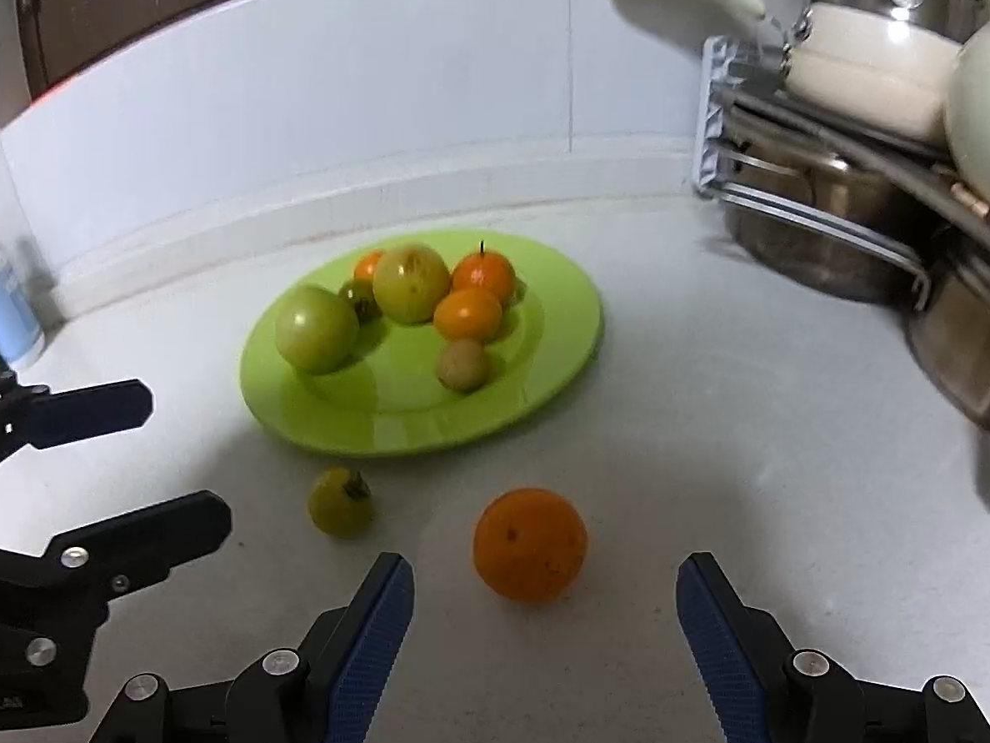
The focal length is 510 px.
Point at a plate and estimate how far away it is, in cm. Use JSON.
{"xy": [387, 403], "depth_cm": 26.1}
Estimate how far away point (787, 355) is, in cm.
29.1
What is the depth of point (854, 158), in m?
0.252
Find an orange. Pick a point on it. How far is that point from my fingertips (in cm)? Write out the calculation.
Where the fingertips would meet: at (549, 562), depth: about 12.9 cm
Orange: at (530, 542), depth: about 17.0 cm
Ahead = object depth - fingertip depth = 17.0 - 12.9 = 4.1 cm
Right of the fingertips: about -0.6 cm
Down from the fingertips: about 0.5 cm
Total distance = sqrt(ahead^2 + right^2 + down^2) = sqrt(4.1^2 + (-0.6)^2 + 0.5^2) = 4.2 cm
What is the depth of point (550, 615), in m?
0.185
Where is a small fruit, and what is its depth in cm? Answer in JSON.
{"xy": [340, 509], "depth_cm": 19.6}
